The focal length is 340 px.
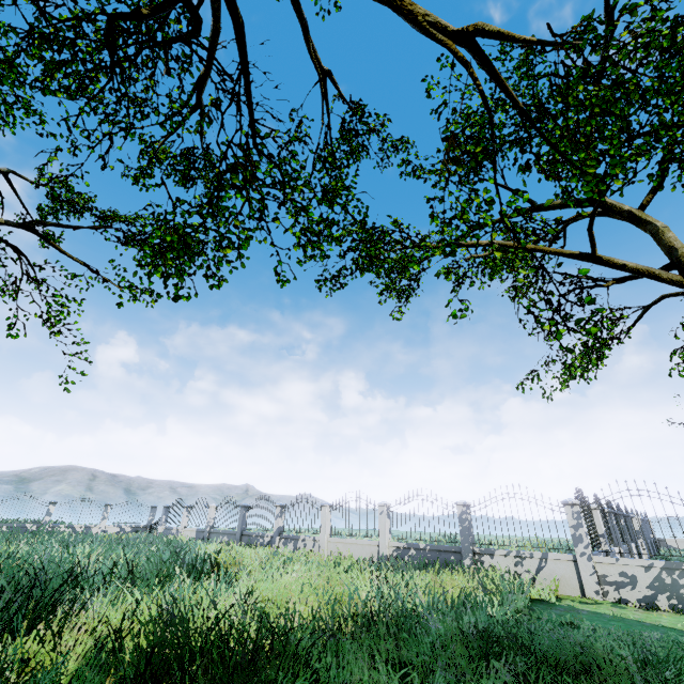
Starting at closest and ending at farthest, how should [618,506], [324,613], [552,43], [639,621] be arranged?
[324,613]
[639,621]
[552,43]
[618,506]

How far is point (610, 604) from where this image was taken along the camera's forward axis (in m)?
8.13

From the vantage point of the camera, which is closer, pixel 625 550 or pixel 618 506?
pixel 625 550

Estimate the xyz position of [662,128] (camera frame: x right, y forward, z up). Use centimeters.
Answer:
(1232, 1316, 821)

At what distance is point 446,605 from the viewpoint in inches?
239

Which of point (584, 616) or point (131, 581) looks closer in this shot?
point (131, 581)

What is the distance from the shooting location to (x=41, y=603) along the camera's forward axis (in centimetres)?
520

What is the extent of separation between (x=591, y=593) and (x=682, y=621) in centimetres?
217

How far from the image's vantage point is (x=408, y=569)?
10.8 metres

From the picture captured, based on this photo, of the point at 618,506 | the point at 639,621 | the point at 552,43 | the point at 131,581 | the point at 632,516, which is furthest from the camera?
the point at 632,516

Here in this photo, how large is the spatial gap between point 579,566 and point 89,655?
35.4 feet

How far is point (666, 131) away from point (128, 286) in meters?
27.2

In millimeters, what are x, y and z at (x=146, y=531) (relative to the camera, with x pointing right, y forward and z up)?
(-14632, 25656, -14231)

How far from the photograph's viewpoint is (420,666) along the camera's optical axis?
12.9 feet

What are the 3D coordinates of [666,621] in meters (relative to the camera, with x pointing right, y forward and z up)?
(6.41, 6.76, -5.53)

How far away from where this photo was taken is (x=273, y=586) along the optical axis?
7414 mm

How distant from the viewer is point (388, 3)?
7176 millimetres

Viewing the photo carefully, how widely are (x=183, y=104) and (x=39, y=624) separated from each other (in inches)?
652

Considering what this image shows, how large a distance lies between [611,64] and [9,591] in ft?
53.7

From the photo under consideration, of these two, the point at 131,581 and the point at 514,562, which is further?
the point at 514,562

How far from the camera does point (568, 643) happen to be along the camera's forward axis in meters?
4.62

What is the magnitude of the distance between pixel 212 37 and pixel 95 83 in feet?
17.9

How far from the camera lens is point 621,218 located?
1991cm
